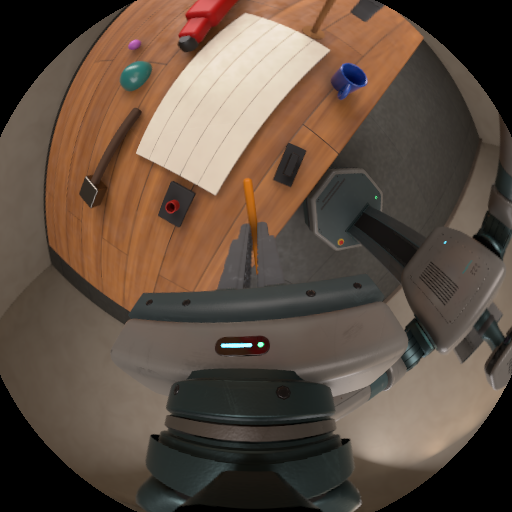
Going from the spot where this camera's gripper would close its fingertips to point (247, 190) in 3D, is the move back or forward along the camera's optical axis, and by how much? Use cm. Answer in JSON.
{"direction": "back", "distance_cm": 3.4}

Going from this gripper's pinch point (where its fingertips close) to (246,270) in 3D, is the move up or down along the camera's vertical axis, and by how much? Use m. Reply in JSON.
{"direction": "down", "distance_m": 0.040}

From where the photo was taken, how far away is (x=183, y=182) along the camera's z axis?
1.159 ft

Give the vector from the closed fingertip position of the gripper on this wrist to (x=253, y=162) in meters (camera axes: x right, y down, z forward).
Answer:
(-0.004, -0.176, 0.130)

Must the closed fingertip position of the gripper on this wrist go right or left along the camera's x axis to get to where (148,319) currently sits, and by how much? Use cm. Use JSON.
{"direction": "left", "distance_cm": 5.2}

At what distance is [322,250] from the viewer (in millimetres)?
1377

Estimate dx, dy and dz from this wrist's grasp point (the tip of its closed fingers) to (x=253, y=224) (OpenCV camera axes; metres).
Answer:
(-0.002, -0.007, -0.014)

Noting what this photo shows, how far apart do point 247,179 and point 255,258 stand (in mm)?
98

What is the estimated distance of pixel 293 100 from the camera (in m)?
0.257

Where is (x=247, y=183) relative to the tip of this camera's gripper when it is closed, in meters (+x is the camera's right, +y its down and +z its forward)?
(-0.008, -0.047, -0.038)

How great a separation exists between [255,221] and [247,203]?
0.90 inches

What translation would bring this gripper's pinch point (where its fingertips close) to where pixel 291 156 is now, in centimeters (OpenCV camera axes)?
(7.5, -17.6, 9.9)

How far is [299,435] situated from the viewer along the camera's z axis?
23mm

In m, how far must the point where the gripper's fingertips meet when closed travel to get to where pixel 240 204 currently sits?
0.203

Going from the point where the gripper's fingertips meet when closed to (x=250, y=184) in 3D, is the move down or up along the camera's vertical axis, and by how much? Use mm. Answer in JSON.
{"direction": "up", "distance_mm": 46}

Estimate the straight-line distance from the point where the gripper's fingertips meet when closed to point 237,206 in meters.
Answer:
0.205

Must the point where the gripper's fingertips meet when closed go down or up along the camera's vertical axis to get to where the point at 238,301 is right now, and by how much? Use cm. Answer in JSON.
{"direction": "down", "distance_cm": 5.0}

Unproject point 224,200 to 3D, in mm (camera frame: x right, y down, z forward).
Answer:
(-74, -130, 379)

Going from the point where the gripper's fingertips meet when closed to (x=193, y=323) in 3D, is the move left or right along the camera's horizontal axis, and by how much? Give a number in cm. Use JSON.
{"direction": "left", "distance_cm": 2.5}
